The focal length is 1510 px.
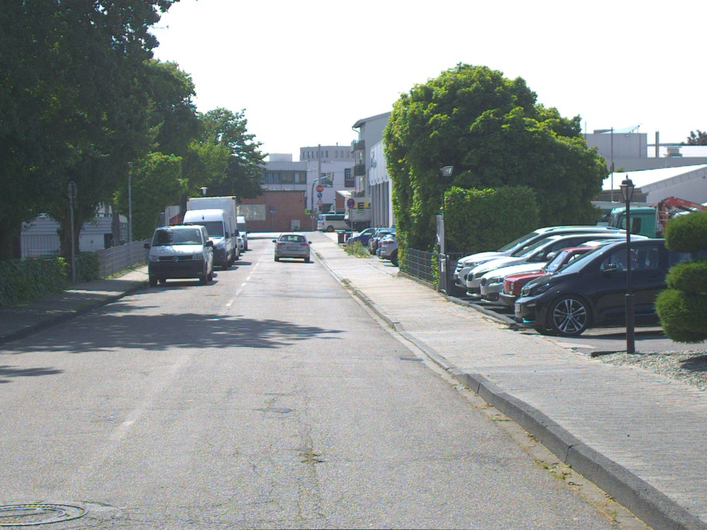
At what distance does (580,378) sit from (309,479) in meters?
7.06

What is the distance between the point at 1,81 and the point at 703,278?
18.6 metres

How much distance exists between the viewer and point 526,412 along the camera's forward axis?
13327 mm

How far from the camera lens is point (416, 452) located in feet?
37.0

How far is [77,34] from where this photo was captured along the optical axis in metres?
31.6

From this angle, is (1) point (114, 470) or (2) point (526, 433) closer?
(1) point (114, 470)

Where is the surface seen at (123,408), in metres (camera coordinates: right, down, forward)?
(-2.14, 1.33, 14.06)

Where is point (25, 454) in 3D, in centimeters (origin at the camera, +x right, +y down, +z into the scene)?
(-239, 137, 1102)

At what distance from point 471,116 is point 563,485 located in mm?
33320

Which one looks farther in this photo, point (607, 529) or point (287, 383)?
point (287, 383)

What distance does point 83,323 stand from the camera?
29.6 meters

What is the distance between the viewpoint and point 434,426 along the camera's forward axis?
1288cm

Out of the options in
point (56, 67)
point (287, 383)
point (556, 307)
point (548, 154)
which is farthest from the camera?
point (548, 154)

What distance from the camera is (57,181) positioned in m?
33.0

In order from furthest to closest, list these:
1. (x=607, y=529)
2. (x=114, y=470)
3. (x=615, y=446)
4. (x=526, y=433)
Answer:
(x=526, y=433) > (x=615, y=446) > (x=114, y=470) > (x=607, y=529)

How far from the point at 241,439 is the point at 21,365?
8.71m

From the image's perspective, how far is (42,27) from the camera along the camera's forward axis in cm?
3135

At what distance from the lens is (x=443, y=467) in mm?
10566

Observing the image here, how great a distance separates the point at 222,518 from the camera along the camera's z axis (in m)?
8.44

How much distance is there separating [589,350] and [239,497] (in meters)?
13.4

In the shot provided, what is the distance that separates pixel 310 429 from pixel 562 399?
3130 millimetres

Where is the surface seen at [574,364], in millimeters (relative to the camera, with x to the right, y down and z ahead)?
(2784, 1250, 19100)

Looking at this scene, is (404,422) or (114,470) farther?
(404,422)
